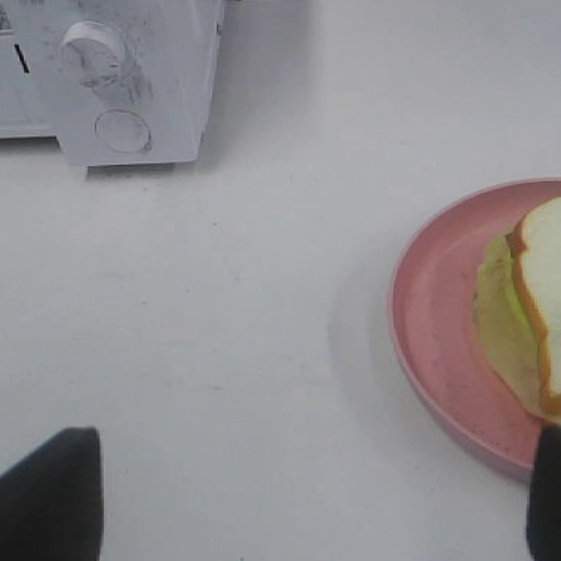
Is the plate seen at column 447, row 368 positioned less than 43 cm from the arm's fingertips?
yep
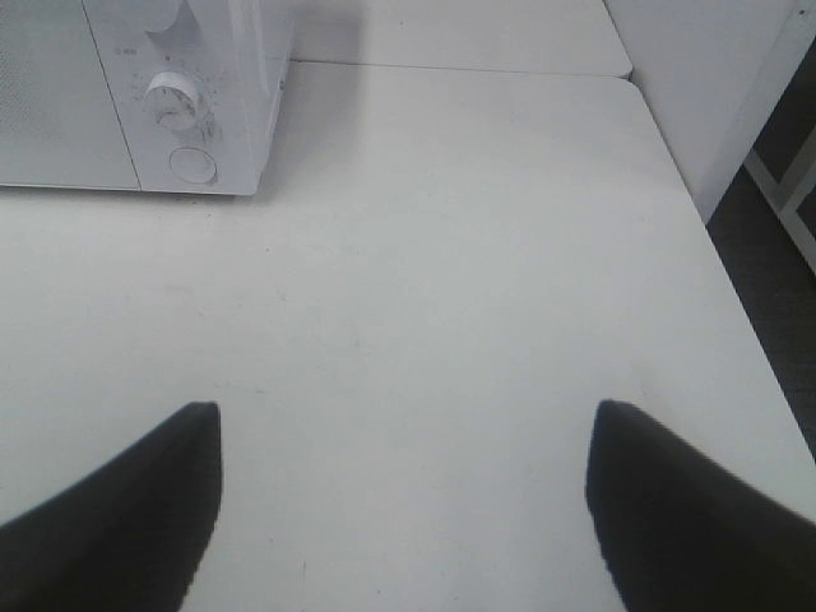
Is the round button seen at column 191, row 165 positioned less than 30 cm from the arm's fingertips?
nope
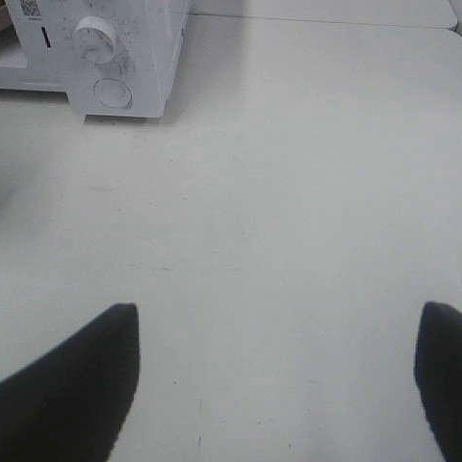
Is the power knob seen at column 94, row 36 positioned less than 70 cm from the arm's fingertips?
yep
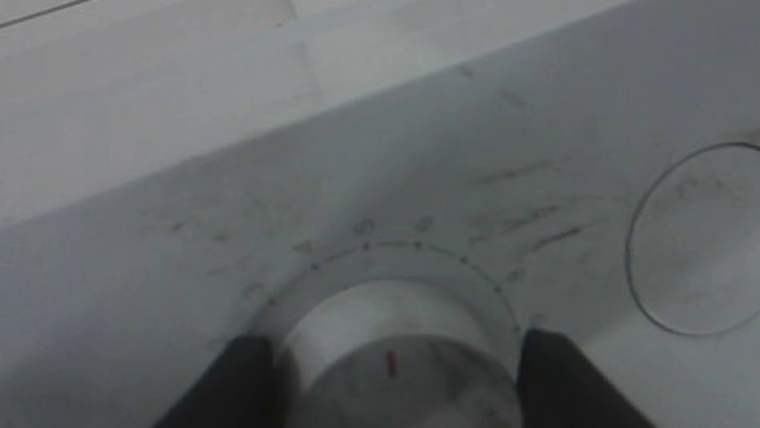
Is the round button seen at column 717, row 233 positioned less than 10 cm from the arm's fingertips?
yep
